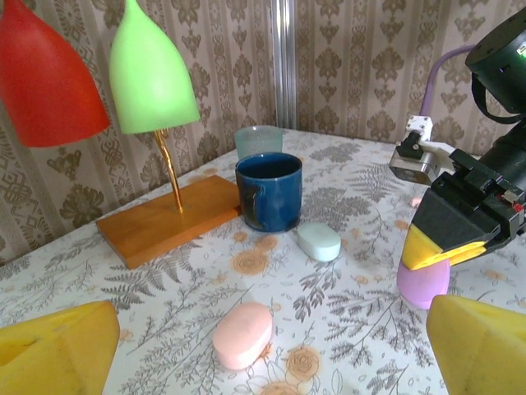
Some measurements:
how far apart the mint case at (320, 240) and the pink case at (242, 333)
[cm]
14.9
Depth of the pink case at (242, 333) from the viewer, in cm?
26.8
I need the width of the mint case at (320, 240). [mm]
51
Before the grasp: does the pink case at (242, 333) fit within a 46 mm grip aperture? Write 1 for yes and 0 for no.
0
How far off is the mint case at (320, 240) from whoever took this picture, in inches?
14.7
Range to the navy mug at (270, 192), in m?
0.397
